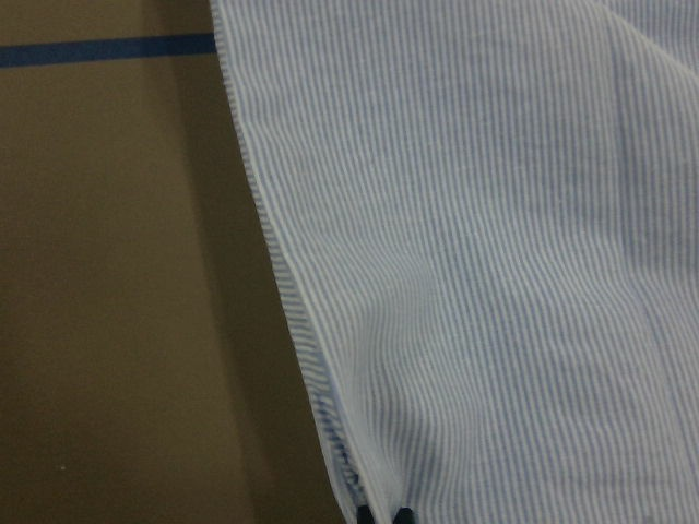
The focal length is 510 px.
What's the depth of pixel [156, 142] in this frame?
193 millimeters
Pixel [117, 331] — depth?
170 millimeters
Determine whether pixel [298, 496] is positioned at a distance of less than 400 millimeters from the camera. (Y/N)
Y
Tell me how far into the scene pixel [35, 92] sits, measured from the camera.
194 millimeters
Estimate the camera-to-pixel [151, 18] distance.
210 millimeters
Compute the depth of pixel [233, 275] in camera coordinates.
181 millimeters
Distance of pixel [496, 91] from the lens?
192 millimeters
